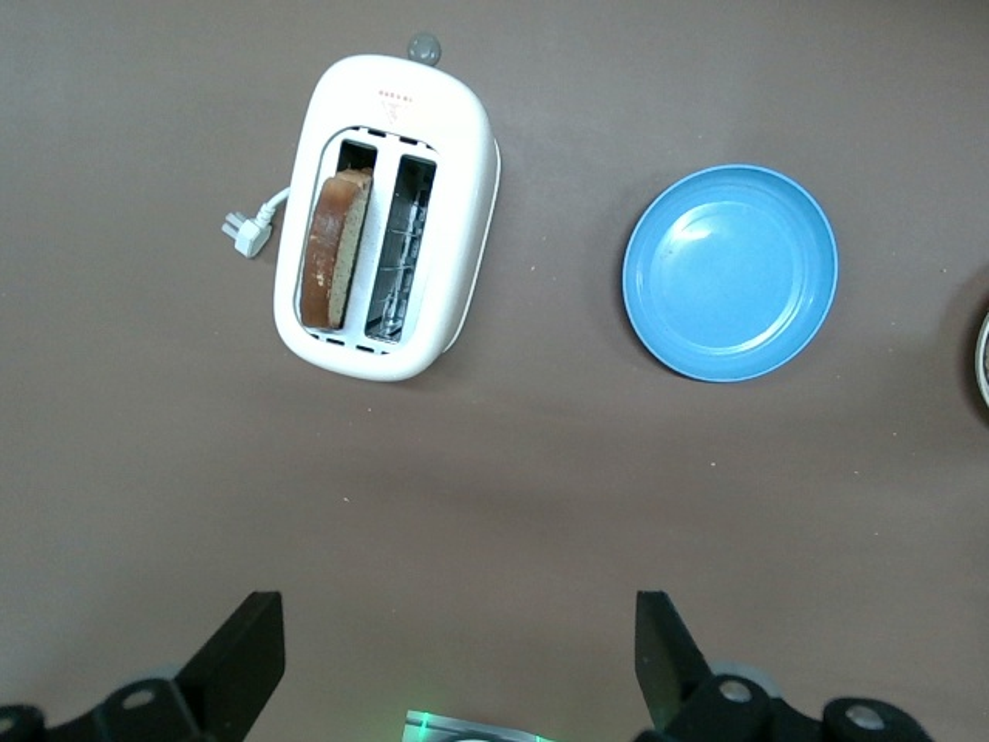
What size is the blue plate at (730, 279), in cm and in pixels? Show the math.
Actual size ≈ 19.7 cm
Edge pixels: (730, 166), (730, 381)
Apparent size = 381 - 166 = 215 px
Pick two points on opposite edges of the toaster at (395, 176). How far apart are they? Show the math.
Actual size ≈ 21.6 cm
Edge pixels: (353, 376), (419, 63)
Apparent size = sqrt((419 - 353)^2 + (376 - 63)^2) = 320 px
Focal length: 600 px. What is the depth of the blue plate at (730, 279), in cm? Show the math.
Depth = focal length * actual size / apparent size = 600 * 19.7 / 215 = 55.0 cm
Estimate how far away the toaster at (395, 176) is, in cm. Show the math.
Depth = focal length * actual size / apparent size = 600 * 21.6 / 320 = 40.5 cm
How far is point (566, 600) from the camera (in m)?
0.639
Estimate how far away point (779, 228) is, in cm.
55.1
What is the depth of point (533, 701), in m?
0.664
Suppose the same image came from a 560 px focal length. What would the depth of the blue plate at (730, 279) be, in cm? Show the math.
Depth = focal length * actual size / apparent size = 560 * 19.7 / 215 = 51.3 cm
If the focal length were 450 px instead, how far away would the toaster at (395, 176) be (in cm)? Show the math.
Depth = focal length * actual size / apparent size = 450 * 21.6 / 320 = 30.4 cm
